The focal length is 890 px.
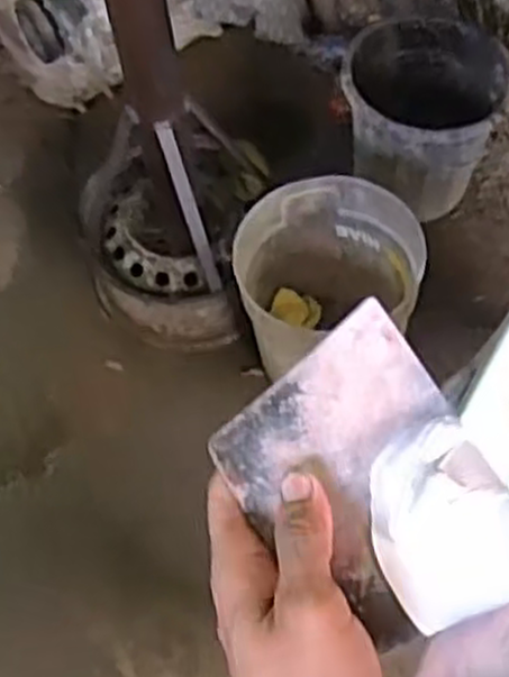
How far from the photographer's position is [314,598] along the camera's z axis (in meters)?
0.326

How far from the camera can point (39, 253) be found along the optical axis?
1878 millimetres

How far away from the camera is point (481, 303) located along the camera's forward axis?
1.804 m

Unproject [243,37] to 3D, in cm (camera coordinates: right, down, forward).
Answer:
(-2.1, -64.9, 209.1)

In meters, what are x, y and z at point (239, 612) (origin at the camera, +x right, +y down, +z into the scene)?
(-0.006, 0.109, 0.341)

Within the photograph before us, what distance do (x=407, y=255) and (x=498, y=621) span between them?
4.101 feet

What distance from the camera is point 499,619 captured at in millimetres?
336

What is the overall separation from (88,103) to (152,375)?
663 mm

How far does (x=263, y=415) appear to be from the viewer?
0.396 metres

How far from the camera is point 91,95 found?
199.6 cm

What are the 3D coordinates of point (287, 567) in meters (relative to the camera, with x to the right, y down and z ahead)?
(0.013, 0.092, 0.347)

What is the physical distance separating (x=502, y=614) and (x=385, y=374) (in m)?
0.115

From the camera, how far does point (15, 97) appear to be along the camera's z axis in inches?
80.91

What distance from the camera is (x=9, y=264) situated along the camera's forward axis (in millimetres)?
1874

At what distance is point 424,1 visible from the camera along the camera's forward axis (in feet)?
6.680

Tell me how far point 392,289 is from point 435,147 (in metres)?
0.256

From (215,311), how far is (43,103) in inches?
27.75
